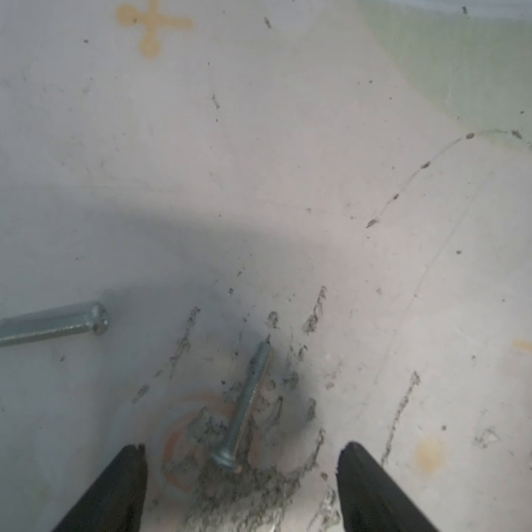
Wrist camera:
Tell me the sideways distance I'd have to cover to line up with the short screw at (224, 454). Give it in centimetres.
left: 0.5 cm
